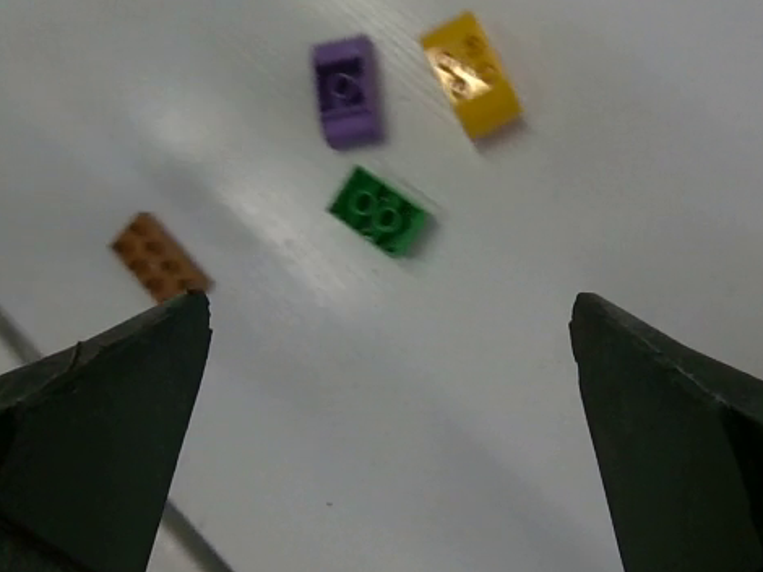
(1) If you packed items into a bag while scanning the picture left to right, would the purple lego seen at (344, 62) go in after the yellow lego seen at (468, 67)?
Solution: no
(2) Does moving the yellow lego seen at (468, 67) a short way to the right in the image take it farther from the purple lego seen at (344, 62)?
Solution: yes
